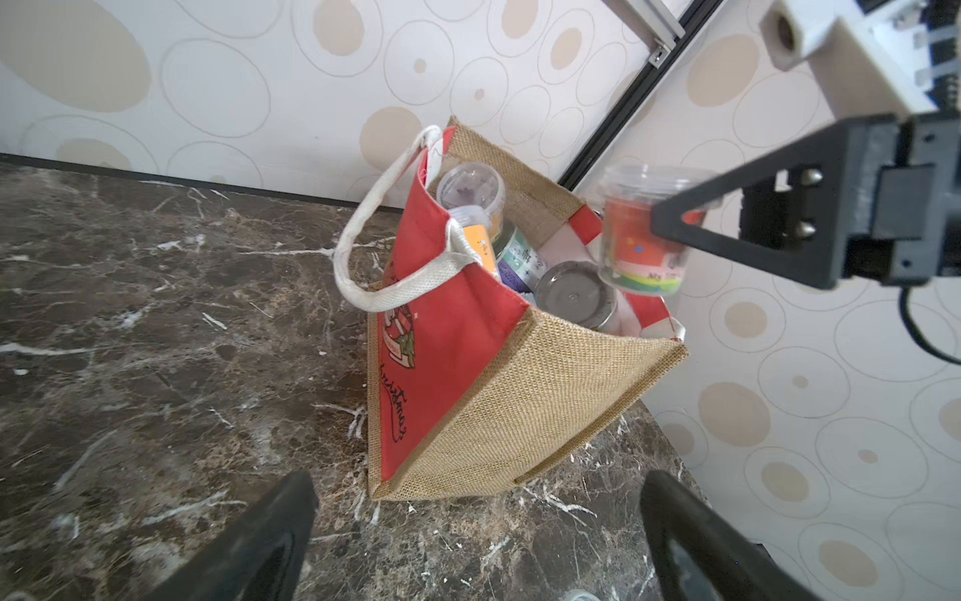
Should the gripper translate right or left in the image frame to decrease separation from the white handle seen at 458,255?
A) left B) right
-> A)
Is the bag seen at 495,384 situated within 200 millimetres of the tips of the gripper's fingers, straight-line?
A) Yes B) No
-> A)
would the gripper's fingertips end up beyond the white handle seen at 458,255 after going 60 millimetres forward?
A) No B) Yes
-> A)
